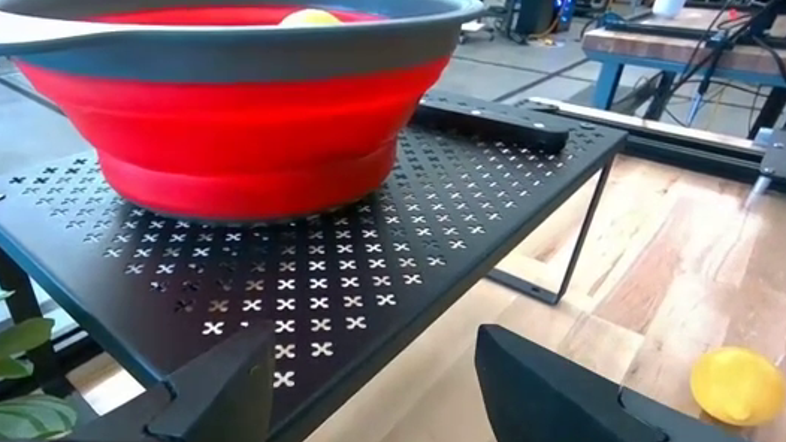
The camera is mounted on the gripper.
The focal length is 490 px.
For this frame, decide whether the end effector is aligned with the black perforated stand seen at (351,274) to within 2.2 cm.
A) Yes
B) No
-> A) Yes
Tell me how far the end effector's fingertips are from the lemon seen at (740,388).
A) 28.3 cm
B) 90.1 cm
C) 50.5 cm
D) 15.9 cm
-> A) 28.3 cm
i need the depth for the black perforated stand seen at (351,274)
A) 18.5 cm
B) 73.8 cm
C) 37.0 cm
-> A) 18.5 cm
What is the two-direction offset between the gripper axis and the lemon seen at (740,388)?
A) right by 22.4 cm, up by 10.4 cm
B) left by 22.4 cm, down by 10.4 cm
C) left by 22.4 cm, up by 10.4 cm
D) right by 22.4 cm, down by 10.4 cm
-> D) right by 22.4 cm, down by 10.4 cm
